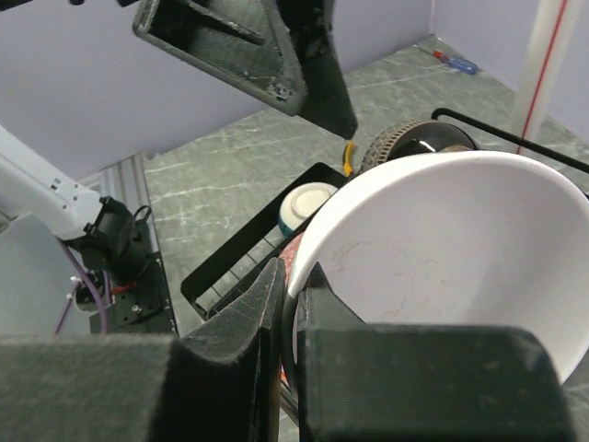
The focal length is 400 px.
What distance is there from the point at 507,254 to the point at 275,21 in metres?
0.141

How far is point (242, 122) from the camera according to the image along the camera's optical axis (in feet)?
2.800

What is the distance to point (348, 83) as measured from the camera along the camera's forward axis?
851 millimetres

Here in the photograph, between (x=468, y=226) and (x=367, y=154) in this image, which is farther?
(x=367, y=154)

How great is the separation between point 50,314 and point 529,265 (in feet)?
2.351

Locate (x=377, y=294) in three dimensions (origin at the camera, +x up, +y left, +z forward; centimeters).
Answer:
(-3.2, -3.6, 17.1)

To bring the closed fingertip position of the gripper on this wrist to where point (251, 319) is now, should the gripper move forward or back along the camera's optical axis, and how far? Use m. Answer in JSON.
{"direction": "back", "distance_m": 0.061}

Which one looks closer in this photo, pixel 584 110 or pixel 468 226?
pixel 468 226

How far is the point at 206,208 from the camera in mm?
728

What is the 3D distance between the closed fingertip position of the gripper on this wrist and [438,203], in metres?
0.059

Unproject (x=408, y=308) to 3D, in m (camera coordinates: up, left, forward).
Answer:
(-0.039, -0.050, 0.175)

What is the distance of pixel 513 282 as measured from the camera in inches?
6.26

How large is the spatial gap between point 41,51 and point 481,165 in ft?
2.489

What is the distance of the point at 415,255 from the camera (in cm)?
16.6

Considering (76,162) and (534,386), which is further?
(76,162)

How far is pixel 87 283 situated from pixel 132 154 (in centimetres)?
33.5

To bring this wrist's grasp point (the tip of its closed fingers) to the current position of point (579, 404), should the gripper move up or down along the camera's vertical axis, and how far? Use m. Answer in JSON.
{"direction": "down", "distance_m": 0.183}

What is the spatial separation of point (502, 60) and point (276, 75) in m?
0.718

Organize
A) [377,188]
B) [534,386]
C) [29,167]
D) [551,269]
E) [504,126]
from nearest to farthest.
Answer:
[534,386] < [377,188] < [551,269] < [29,167] < [504,126]

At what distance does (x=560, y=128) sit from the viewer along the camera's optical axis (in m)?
0.648

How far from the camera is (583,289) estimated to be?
134 mm

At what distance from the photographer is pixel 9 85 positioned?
67.6 centimetres

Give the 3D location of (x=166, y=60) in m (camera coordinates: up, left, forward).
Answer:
(0.295, 0.235, 0.739)

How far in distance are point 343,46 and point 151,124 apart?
43.6 centimetres

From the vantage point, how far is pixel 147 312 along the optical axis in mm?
611

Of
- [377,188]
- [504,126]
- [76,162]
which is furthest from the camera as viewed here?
[76,162]

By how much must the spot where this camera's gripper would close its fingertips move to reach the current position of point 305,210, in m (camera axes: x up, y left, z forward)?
(0.033, -0.014, 0.407)
